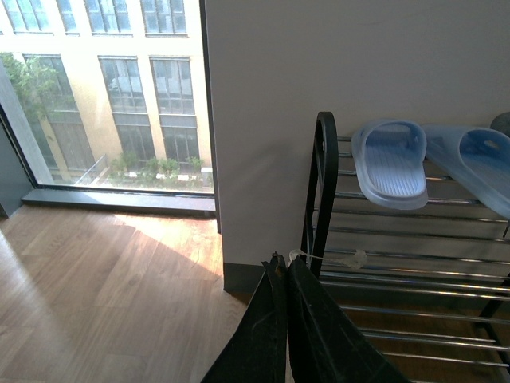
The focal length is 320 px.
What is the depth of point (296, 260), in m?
0.088
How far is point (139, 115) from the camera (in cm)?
108.0
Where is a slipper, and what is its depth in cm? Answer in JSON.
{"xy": [388, 147], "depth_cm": 49.1}
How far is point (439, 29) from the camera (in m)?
0.478
